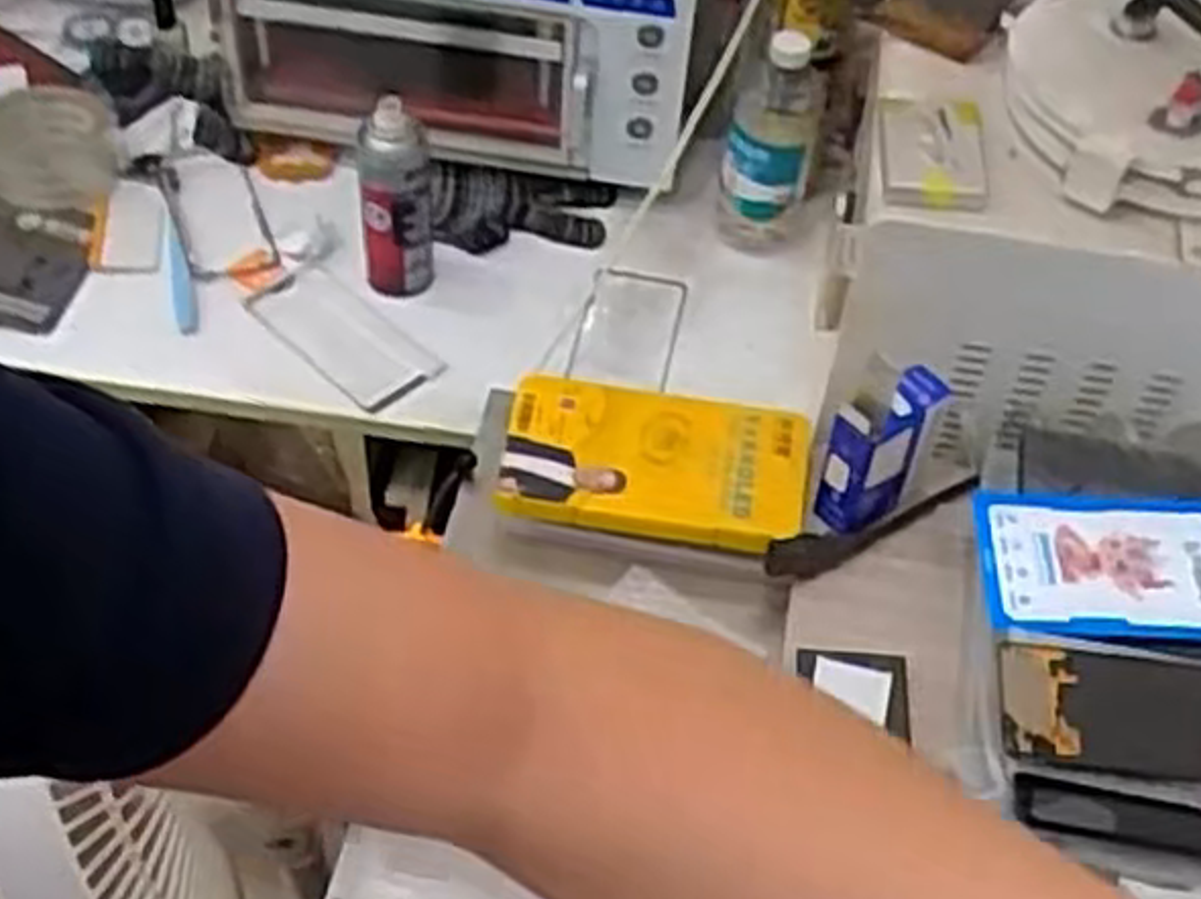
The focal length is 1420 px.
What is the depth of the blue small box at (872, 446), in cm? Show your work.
Edge pixels: (908, 366), (838, 533)
True span ≈ 11.2 cm
Span in pixels = √((908 − 838)² + (533 − 366)²) = 181 px
Distance from the camera = focal length × true span / span in pixels = 1420 × 11.2 / 181 = 87.9 cm
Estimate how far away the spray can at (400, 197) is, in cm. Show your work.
Edge pixels: (388, 95), (402, 297)
True span ≈ 15.0 cm
Span in pixels = √((402 − 388)² + (297 − 95)²) = 202 px
Distance from the camera = focal length × true span / span in pixels = 1420 × 15.0 / 202 = 105.4 cm
